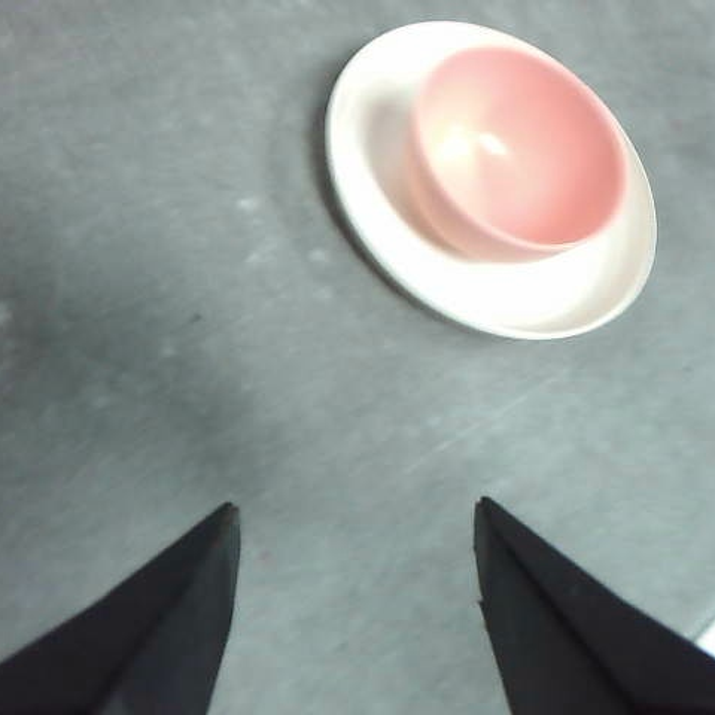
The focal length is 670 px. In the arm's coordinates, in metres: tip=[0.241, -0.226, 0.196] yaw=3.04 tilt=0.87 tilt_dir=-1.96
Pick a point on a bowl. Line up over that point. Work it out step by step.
Bowl: pixel (514, 149)
Spot straight below the gripper: (229, 618)
Gap right in the picture ≈ 0.146 m
Gap up in the picture ≈ 0.265 m
Picture right, in the arm's axes = (cos(yaw), sin(yaw)) = (cos(3.04), sin(3.04)) = (-0.995, 0.101)
Picture up, in the arm's axes = (-sin(yaw), cos(yaw)) = (-0.101, -0.995)
Move = gap right × picture right + gap up × picture up = 0.146 × (-0.995, 0.101) + 0.265 × (-0.101, -0.995) = (-0.172, -0.249) m
Target = tip + move = (0.241, -0.226) + (-0.172, -0.249) = (0.069, -0.475) m
Distance to move = √((-0.172)² + (-0.249)²) = 0.303 m
Lined up to begin with (within 0.02 m)? 0.303 ≥ 0.02, so no
